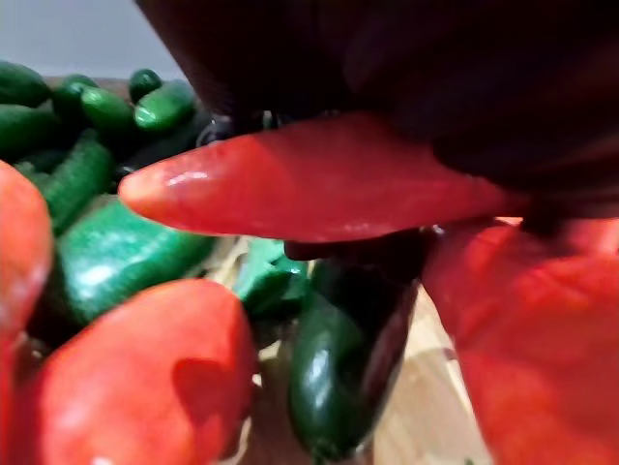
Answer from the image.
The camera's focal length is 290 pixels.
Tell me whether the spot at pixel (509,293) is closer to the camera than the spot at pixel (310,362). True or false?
True.

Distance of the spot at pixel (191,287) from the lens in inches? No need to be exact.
Depth: 4 inches.

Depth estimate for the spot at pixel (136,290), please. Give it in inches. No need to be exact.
Approximately 4 inches.

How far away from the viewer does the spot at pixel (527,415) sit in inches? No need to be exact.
Looks like 2 inches.

